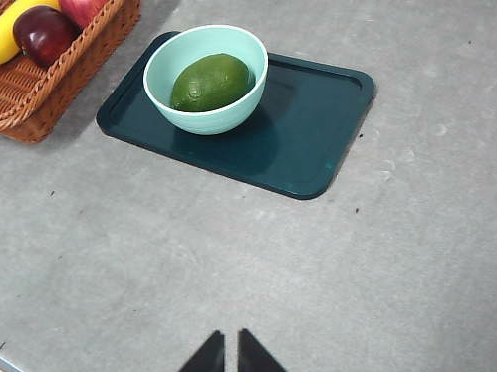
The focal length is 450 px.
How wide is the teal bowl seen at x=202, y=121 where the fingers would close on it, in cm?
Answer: 11.5 cm.
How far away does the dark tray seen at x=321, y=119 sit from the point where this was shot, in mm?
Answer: 452 mm.
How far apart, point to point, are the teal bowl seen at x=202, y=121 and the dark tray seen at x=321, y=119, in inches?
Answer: 4.9 in.
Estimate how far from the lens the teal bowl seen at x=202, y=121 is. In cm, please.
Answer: 41.4 cm.
